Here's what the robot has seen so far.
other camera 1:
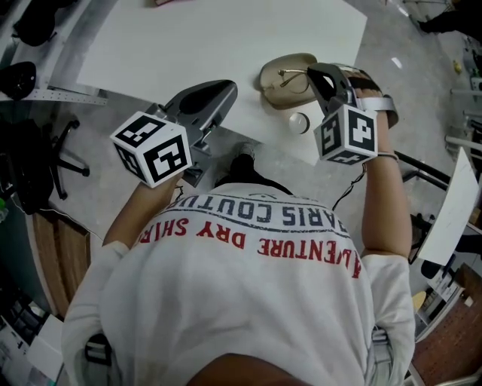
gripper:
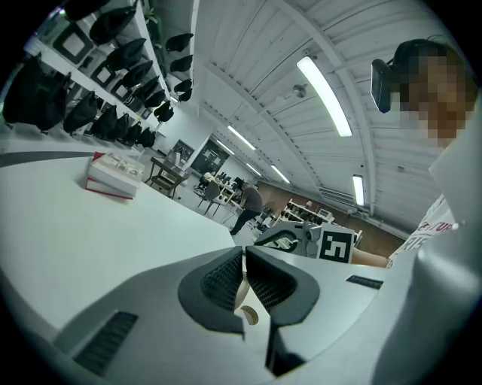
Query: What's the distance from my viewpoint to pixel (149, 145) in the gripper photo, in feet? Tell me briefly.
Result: 4.1 ft or so.
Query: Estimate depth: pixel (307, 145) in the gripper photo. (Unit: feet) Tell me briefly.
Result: Maybe 8.3 ft.
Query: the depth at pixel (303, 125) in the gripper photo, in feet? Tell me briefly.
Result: Maybe 6.7 ft.
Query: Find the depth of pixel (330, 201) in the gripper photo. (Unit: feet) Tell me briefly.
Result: 11.3 ft from the camera.
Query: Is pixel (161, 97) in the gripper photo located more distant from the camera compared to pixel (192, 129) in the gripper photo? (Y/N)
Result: N
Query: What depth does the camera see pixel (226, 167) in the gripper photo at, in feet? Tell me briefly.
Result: I'd estimate 15.0 ft.
